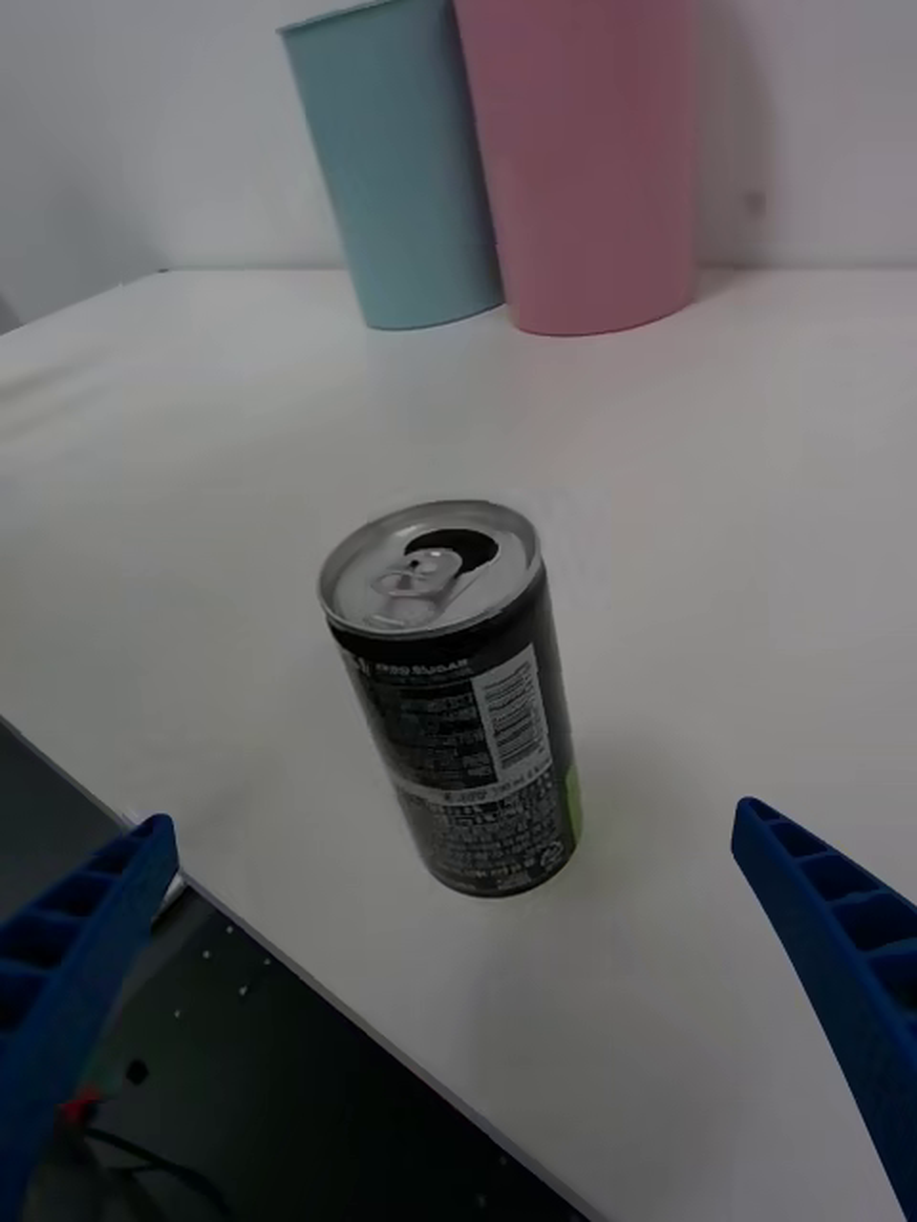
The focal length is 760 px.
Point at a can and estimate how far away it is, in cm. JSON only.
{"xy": [465, 707], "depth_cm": 16.6}
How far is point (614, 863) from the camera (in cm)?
21.5
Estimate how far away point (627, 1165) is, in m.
0.16
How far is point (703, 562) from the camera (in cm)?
31.7
